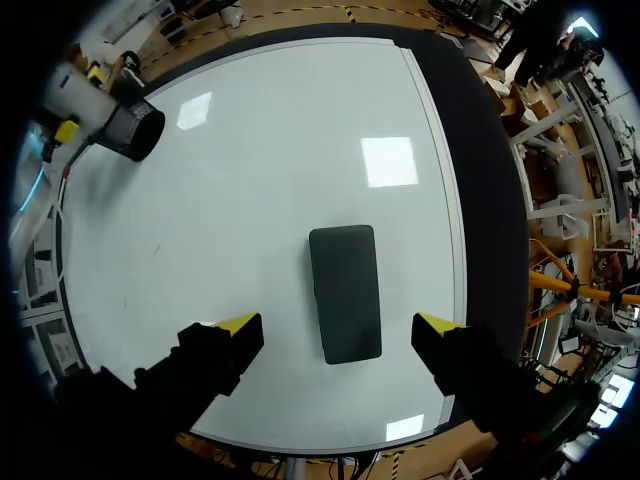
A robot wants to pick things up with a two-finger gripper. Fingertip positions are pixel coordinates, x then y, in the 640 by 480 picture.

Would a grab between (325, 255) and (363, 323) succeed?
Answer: No

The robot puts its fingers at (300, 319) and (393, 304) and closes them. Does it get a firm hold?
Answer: Yes

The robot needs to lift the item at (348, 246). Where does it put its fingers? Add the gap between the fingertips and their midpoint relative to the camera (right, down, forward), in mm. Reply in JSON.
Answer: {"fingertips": [[304, 294], [384, 286]], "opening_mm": 70, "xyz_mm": [10, 43, 177]}

